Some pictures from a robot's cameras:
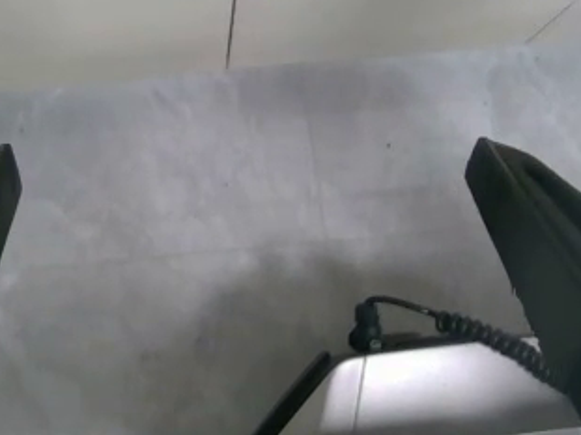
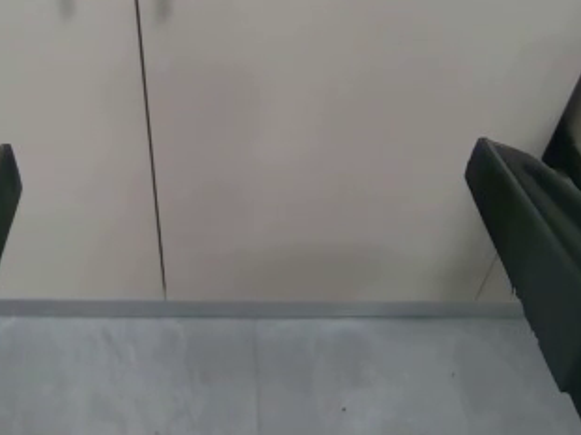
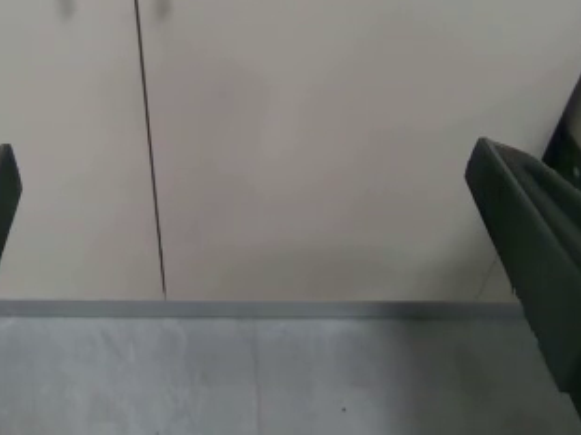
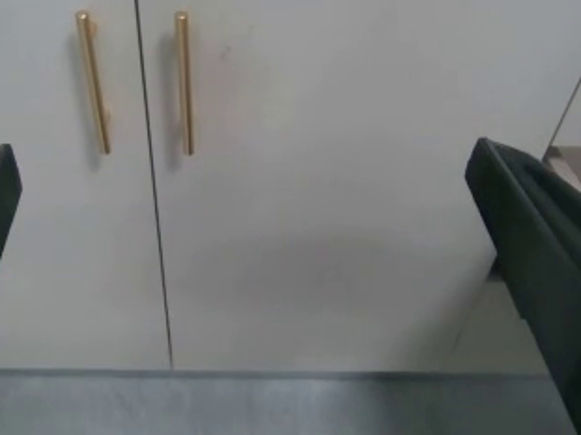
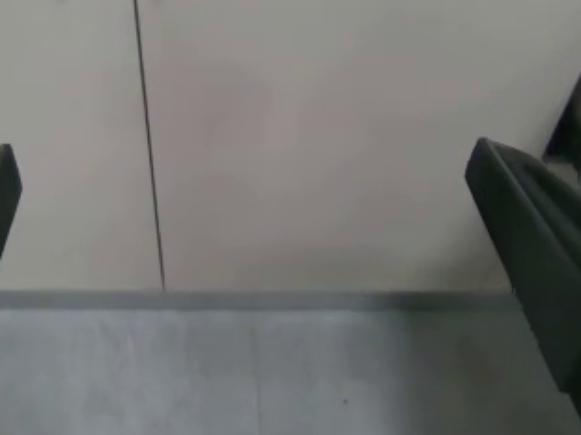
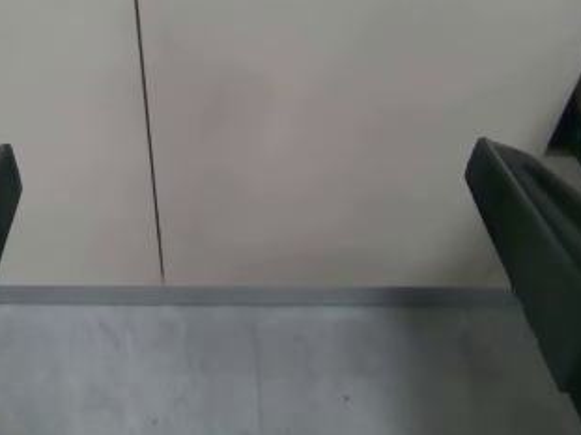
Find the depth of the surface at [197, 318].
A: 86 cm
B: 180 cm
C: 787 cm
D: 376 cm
A

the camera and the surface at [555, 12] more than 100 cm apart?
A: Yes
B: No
B

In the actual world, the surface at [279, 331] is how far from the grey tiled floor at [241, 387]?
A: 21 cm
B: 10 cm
B

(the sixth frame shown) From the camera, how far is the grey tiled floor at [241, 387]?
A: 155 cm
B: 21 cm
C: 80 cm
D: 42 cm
C

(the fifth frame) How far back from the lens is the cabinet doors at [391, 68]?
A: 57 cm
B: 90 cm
A

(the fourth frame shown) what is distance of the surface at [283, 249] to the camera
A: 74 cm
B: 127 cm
A

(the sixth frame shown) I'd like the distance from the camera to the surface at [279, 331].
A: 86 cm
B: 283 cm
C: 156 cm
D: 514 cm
A

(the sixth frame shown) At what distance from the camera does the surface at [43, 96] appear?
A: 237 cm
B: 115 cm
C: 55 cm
C

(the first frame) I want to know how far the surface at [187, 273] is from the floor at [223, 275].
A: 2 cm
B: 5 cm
B

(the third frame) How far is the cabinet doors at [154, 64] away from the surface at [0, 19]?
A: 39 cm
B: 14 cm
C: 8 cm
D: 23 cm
B

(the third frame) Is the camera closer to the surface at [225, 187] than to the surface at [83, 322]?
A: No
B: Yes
B

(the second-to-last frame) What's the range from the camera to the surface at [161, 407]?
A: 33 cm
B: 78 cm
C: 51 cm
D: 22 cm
B

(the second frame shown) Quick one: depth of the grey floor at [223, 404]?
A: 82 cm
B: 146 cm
A

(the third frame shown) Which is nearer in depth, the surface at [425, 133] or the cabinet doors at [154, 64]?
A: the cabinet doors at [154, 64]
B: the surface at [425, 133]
A

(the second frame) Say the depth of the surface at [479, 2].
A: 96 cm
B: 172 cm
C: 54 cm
C

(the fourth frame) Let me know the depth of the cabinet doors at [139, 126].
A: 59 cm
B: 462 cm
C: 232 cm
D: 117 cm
A

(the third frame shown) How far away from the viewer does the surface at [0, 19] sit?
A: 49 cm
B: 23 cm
A

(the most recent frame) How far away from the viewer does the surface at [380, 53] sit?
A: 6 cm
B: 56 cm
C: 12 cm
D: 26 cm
B

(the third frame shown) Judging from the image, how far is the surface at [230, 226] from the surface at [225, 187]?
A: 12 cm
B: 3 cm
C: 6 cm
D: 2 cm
C

